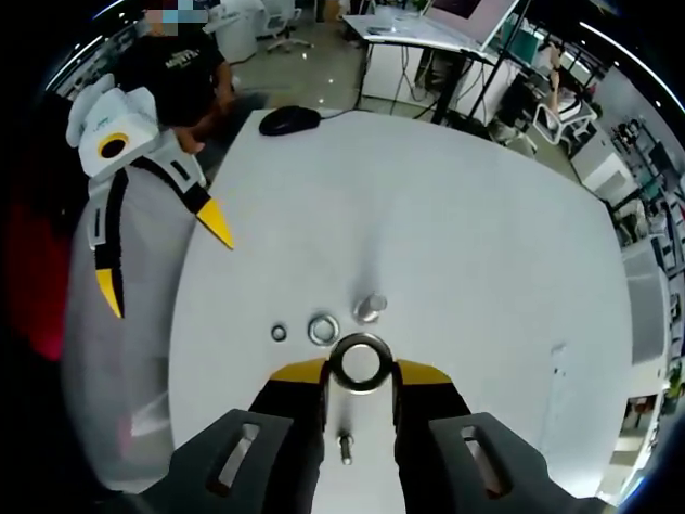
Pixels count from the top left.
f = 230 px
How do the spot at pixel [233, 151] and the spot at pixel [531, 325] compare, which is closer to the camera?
Closer: the spot at pixel [531, 325]
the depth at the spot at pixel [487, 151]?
Somewhere near 37.1 cm.
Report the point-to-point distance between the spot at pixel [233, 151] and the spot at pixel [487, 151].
Approximately 49.1 cm.
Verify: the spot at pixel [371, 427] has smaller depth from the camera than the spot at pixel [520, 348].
yes
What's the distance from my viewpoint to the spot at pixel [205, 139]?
63.7 cm, roughly.
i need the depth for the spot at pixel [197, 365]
The depth is 21.8 cm.
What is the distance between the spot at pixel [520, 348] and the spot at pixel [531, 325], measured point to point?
Estimated: 4.2 cm.
